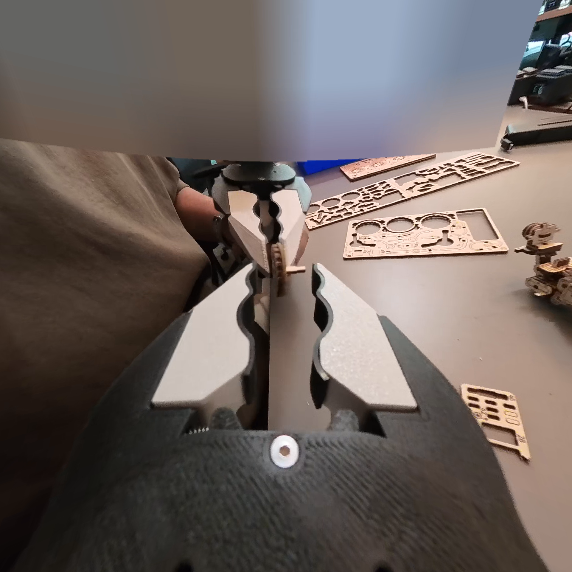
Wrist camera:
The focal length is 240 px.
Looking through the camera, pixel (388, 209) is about 37 centimetres away.
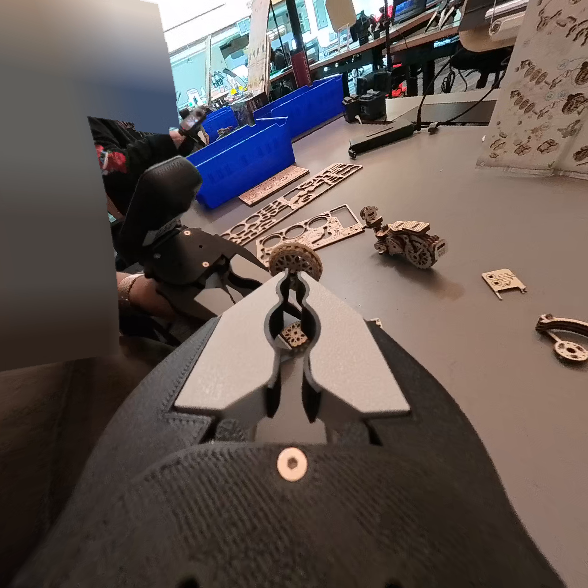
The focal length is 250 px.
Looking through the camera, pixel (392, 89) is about 241 centimetres away.
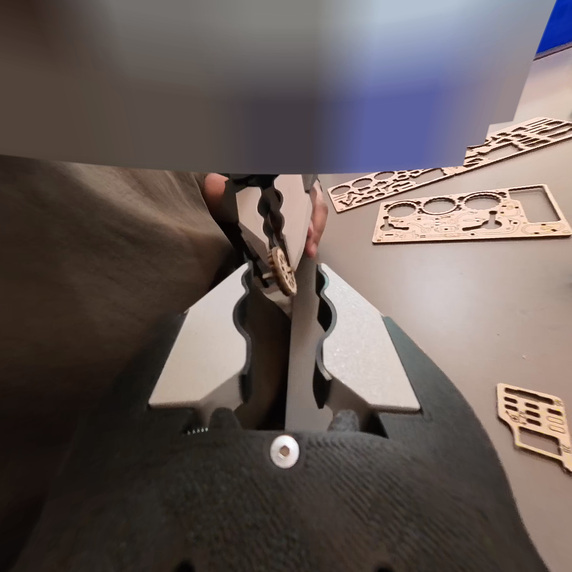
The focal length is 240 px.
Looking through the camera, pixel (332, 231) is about 34 centimetres away.
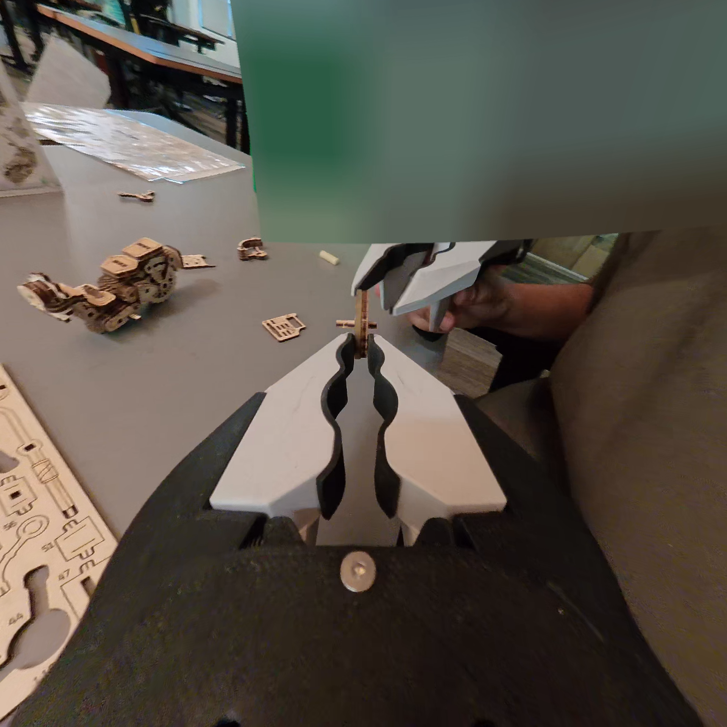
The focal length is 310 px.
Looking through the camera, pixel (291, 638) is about 4 centimetres away.
